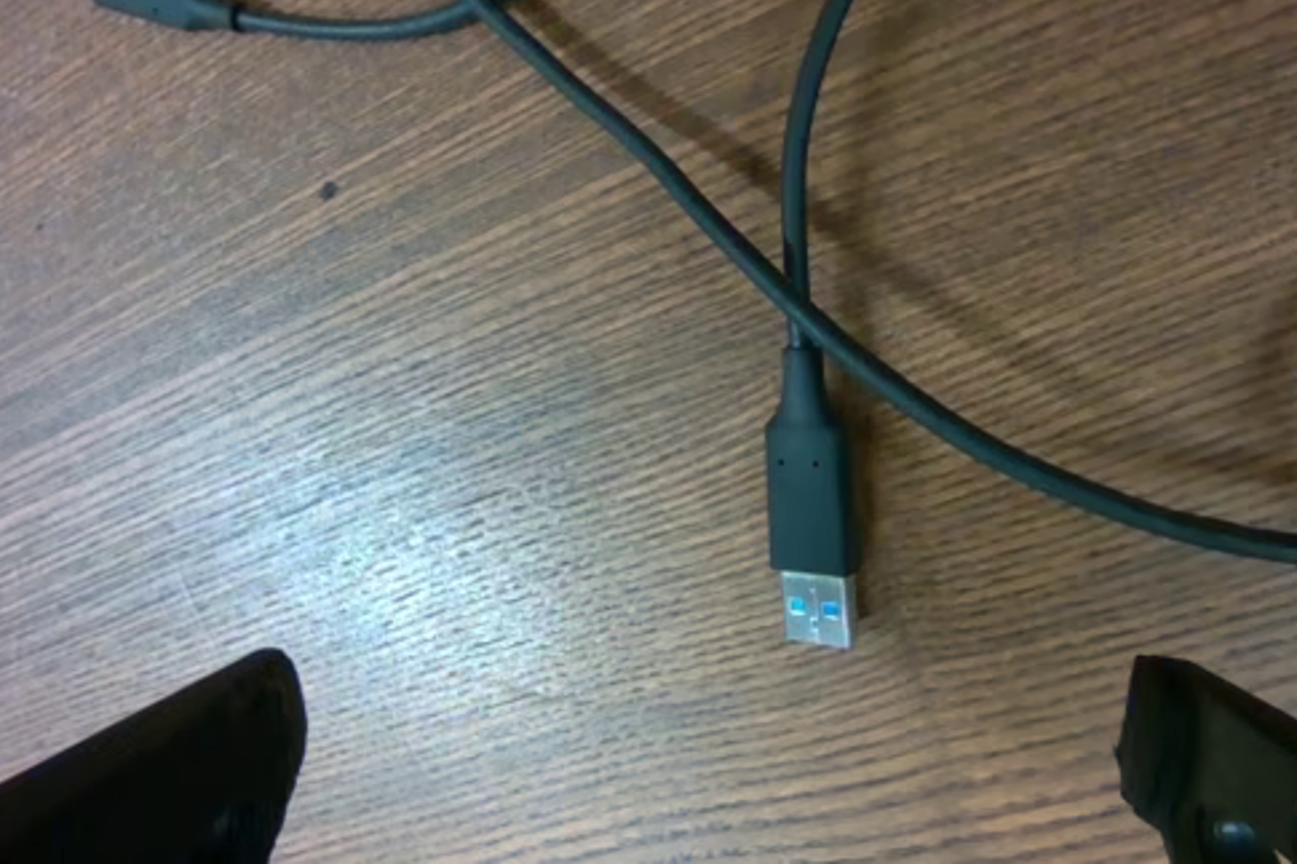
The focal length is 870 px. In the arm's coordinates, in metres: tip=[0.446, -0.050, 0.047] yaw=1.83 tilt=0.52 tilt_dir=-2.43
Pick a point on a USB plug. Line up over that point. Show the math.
USB plug: at (808, 477)
Where the gripper would land: (800, 602)
Gap right in the image ≈ 0.001 m
Gap up in the image ≈ 0.020 m
Image right, in the arm's axes = (cos(yaw), sin(yaw)) = (cos(1.83), sin(1.83)) = (-0.256, 0.967)
Image up, in the arm's axes = (-sin(yaw), cos(yaw)) = (-0.967, -0.256)
Move = gap right × image right + gap up × image up = 0.001 × (-0.256, 0.967) + 0.020 × (-0.967, -0.256) = (-0.020, -0.004) m
Goal = tip + move = (0.446, -0.050) + (-0.020, -0.004) = (0.426, -0.054) m
Distance to move = √((-0.020)² + (-0.004)²) = 0.02040 m
Lined up already (within 0.02 m)? 0.02040 ≥ 0.02, so no
